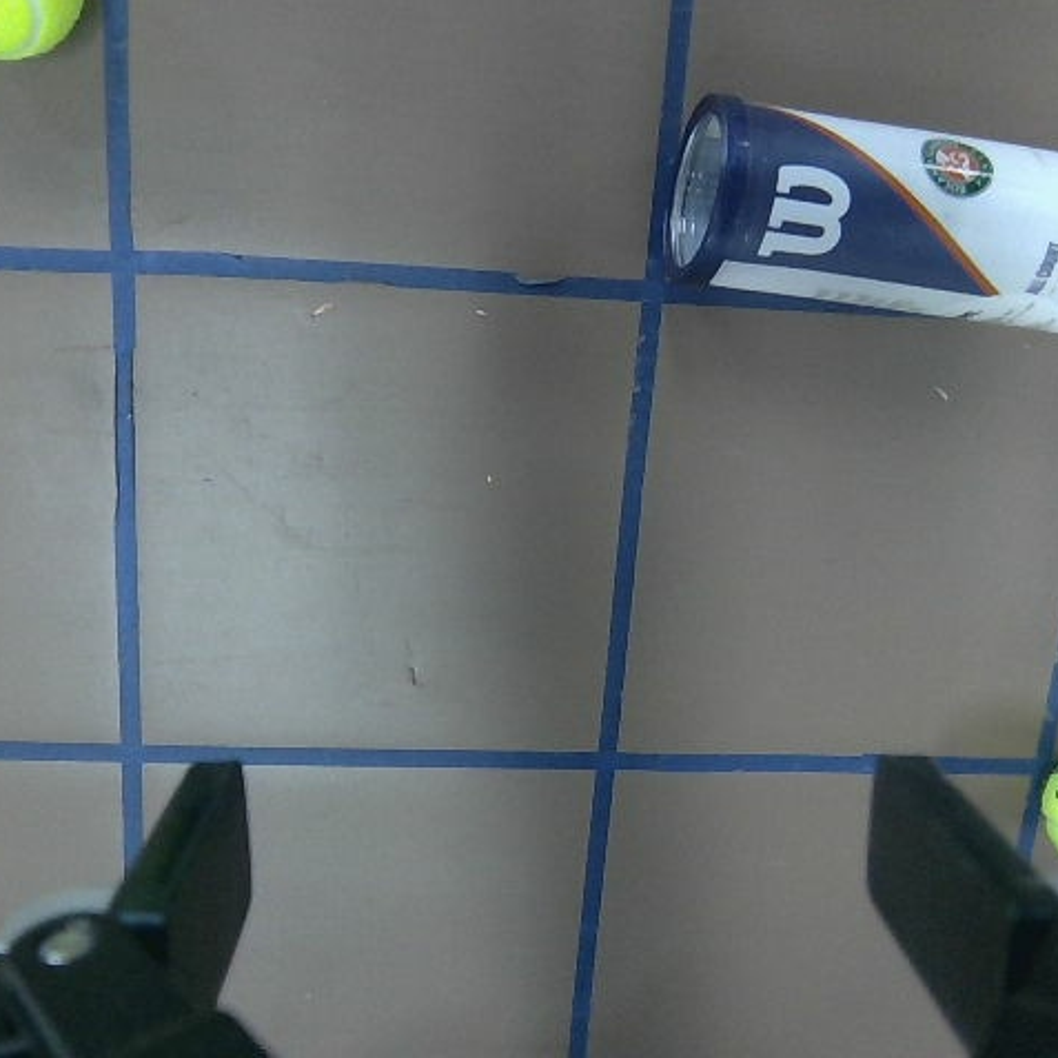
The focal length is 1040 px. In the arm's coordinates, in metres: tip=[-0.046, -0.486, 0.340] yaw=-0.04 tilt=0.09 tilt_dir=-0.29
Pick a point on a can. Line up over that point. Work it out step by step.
Can: at (812, 205)
Where the gripper would land: (457, 440)
Error right in the picture ≈ 0.136 m
Error up in the picture ≈ 0.101 m
Picture right, in the arm's axes = (cos(yaw), sin(yaw)) = (cos(-0.04), sin(-0.04)) = (0.999, -0.040)
Picture up, in the arm's axes = (-sin(yaw), cos(yaw)) = (0.040, 0.999)
Move = error right × picture right + error up × picture up = 0.136 × (0.999, -0.040) + 0.101 × (0.040, 0.999) = (0.140, 0.095) m
Target = tip + move = (-0.046, -0.486) + (0.140, 0.095) = (0.094, -0.391) m
Distance to move = √(0.140² + 0.095²) = 0.169 m
Lined up already (within 0.02 m)? 0.169 ≥ 0.02, so no
